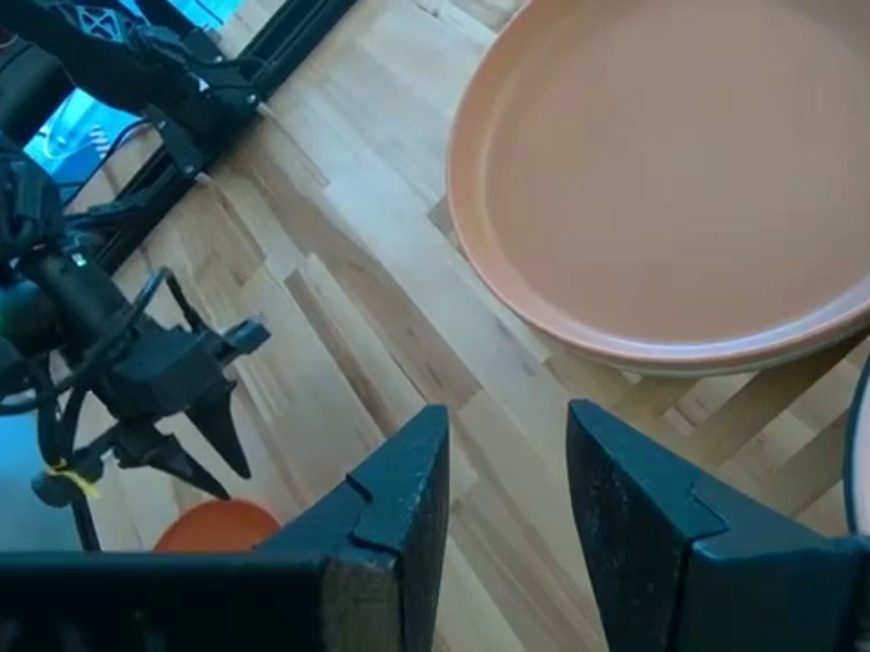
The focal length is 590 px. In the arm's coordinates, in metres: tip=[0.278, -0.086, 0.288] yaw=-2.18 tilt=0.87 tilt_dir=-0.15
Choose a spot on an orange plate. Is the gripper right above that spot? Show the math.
Orange plate: at (727, 156)
Going straight down, the gripper lands at: (701, 525)
Error right in the image ≈ 0.050 m
Error up in the image ≈ 0.118 m
Image right, in the arm's axes = (cos(yaw), sin(yaw)) = (cos(-2.18), sin(-2.18)) = (-0.572, -0.820)
Image up, in the arm's axes = (-sin(yaw), cos(yaw)) = (0.820, -0.572)
Move = error right × image right + error up × image up = 0.050 × (-0.572, -0.820) + 0.118 × (0.820, -0.572) = (0.068, -0.108) m
Target = tip + move = (0.278, -0.086) + (0.068, -0.108) = (0.346, -0.194) m
Distance to move = √(0.068² + (-0.108)²) = 0.128 m
Lined up (within 0.02 m)? 0.128 ≥ 0.02, so no
